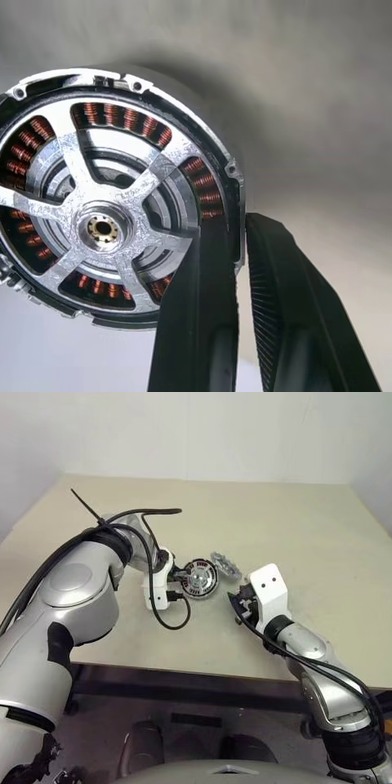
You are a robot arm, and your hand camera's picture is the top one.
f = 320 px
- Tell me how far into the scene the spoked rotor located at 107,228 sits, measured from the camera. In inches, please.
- Estimated at 3.9 inches.
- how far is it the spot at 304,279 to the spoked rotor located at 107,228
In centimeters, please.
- roughly 6.1 centimeters
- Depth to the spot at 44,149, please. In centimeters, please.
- It's roughly 9.6 centimeters from the lens.
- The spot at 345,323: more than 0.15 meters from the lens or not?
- no
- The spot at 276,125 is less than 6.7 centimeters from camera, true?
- no
